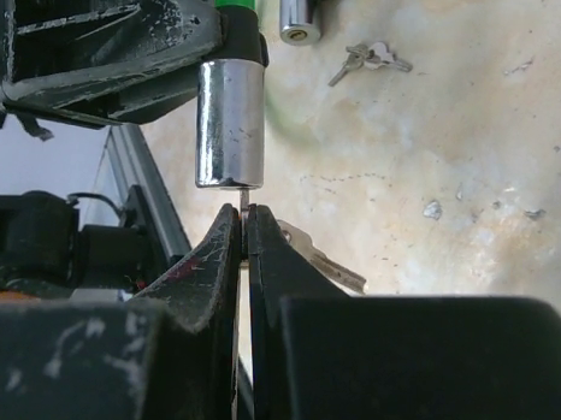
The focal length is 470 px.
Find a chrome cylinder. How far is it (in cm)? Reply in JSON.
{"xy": [299, 23], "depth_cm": 26.6}
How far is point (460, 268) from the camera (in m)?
0.181
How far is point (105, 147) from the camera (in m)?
0.749
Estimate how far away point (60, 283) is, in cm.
41.5
